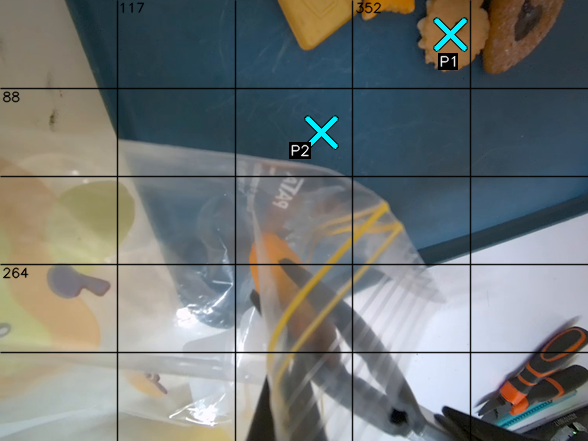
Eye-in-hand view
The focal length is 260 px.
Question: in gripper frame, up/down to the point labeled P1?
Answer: up: 11.0 centimetres

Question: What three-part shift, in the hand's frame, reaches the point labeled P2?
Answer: right: 1.9 centimetres / up: 6.3 centimetres / forward: 10.0 centimetres

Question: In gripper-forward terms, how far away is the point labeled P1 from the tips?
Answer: 11.7 centimetres

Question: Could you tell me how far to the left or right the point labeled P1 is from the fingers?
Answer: right: 9.2 centimetres

